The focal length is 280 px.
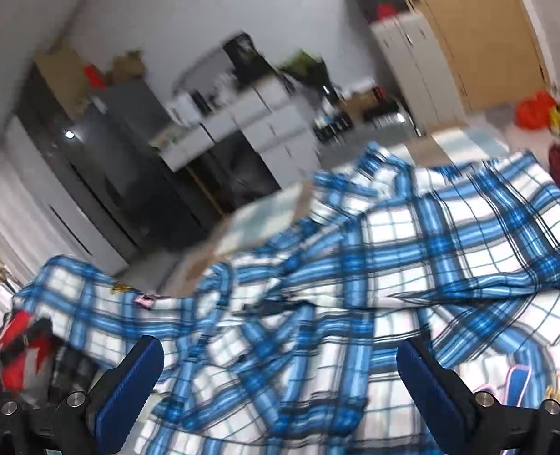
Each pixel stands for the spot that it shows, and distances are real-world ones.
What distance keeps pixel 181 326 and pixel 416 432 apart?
357 millimetres

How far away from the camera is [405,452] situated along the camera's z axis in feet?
0.44

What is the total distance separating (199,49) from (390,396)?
208.3cm

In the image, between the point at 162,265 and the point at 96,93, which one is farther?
the point at 162,265

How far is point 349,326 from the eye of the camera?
0.805ft

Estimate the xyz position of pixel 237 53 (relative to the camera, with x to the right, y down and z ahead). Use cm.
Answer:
(-21.7, -90.0, 123.6)

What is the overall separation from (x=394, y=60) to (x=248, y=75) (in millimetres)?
733

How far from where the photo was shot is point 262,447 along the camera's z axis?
188mm

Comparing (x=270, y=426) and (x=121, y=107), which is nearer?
(x=270, y=426)

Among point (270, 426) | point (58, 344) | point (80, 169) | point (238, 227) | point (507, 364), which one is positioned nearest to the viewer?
point (507, 364)

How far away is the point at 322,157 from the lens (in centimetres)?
121.7

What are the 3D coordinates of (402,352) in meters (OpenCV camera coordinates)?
(0.048, 0.048, 0.094)

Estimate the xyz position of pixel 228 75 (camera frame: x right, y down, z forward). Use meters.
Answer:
(-0.291, -0.876, 1.425)

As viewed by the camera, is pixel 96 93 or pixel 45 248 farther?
pixel 45 248

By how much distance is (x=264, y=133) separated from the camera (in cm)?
144.6

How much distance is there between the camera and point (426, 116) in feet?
3.72

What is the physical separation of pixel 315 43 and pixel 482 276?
5.673ft

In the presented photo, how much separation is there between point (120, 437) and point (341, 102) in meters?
1.39

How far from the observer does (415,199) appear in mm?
317

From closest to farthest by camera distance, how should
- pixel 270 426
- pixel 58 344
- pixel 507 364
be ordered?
pixel 507 364
pixel 270 426
pixel 58 344

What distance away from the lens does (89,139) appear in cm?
163.9

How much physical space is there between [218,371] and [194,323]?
116 millimetres

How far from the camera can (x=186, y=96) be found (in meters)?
1.42
